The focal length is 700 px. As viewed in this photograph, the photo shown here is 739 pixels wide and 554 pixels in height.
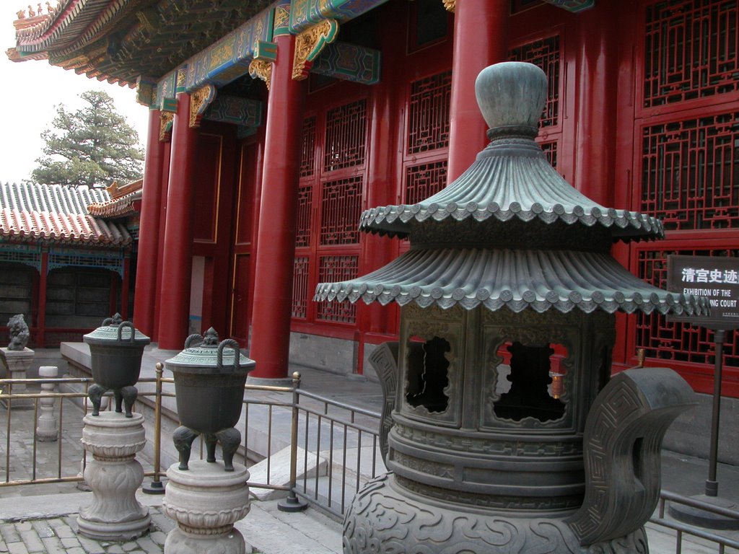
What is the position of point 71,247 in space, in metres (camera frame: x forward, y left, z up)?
(16.92, 7.19, 0.70)

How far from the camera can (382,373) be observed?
3.07 m

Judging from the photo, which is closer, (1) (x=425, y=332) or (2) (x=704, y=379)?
(1) (x=425, y=332)

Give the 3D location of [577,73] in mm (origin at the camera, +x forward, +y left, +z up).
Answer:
(7102, -2106, 2062)

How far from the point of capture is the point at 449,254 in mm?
2549

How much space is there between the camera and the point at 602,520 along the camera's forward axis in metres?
2.26

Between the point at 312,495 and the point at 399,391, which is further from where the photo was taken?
the point at 312,495

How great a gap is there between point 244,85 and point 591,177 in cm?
874

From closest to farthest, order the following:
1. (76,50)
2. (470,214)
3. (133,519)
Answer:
(470,214), (133,519), (76,50)

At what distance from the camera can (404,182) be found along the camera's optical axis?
981cm

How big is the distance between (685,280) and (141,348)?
12.6ft

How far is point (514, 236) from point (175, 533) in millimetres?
2696

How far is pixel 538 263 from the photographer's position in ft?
7.89

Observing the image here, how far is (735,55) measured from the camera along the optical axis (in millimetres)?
5840

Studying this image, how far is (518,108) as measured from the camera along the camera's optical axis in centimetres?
260

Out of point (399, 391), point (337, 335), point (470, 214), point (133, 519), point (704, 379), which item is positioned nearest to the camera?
point (470, 214)

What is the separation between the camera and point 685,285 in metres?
4.72

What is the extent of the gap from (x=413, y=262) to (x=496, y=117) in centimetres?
63

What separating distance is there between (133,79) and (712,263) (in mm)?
13083

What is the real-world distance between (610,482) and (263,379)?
7135 millimetres

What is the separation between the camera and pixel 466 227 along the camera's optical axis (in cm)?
253

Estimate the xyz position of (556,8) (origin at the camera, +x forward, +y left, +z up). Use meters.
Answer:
(7.47, -1.99, 2.86)
